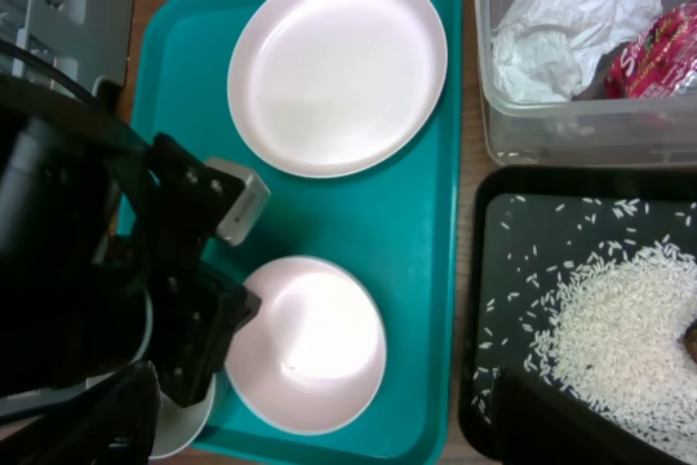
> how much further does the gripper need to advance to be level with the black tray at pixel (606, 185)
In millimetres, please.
200 millimetres.
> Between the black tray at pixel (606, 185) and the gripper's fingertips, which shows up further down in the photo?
The gripper's fingertips.
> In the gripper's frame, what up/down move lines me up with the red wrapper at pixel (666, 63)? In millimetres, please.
Up 57 millimetres.
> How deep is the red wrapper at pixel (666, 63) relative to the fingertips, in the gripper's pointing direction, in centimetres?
22.7 centimetres.
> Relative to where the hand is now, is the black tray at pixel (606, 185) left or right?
Right.
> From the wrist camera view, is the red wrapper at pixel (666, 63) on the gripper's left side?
No.
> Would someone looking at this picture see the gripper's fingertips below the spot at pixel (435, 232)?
Yes.
